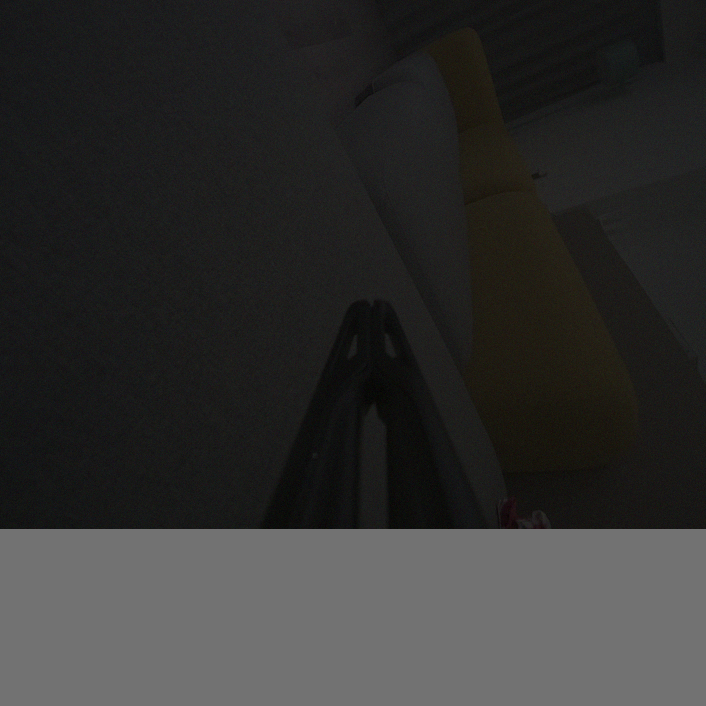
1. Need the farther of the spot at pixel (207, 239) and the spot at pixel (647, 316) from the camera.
the spot at pixel (647, 316)
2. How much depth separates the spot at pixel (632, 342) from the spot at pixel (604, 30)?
roughly 183.2 centimeters
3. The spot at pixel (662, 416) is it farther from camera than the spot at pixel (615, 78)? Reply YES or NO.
NO
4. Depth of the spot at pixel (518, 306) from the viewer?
roughly 101.0 centimeters
